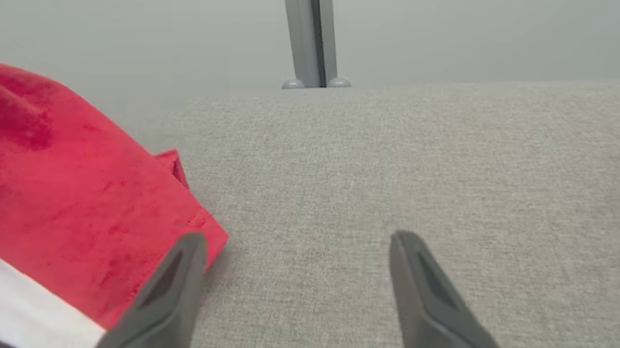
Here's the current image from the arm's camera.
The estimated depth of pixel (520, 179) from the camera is 23 centimeters.
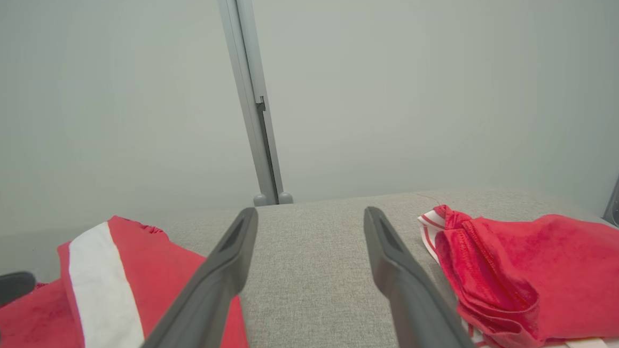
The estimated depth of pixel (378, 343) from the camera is 18 centimeters.
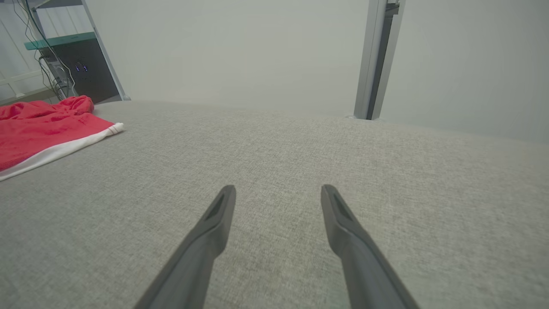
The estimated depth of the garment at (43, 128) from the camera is 26 centimeters.
